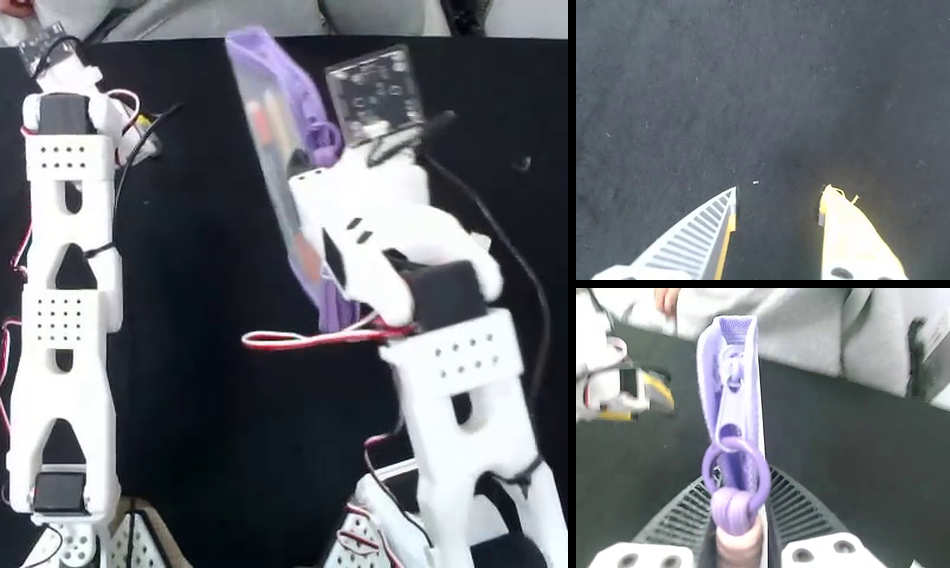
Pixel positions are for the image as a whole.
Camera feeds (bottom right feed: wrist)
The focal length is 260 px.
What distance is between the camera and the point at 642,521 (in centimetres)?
29.4

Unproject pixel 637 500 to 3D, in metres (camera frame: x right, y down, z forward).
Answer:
(-0.140, 0.086, 0.307)

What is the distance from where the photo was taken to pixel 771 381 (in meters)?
0.426

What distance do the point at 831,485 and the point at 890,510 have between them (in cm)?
7.3

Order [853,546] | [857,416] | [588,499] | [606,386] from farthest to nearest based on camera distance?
[857,416] > [588,499] > [606,386] > [853,546]

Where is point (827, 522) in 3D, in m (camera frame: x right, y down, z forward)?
(0.023, 0.032, 0.088)

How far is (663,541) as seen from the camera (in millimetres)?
81

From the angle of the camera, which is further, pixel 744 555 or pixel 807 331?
pixel 807 331

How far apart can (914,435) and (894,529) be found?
0.482ft

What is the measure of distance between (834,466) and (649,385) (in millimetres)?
243

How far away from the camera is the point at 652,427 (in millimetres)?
366

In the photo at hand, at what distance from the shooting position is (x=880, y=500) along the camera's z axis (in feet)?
1.071

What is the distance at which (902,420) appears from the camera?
39.8 centimetres

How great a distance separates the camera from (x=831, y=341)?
0.427m

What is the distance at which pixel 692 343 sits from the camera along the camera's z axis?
46.5cm

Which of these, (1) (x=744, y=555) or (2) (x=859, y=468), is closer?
(1) (x=744, y=555)

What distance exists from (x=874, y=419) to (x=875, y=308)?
158 mm

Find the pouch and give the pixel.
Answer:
[729, 399]
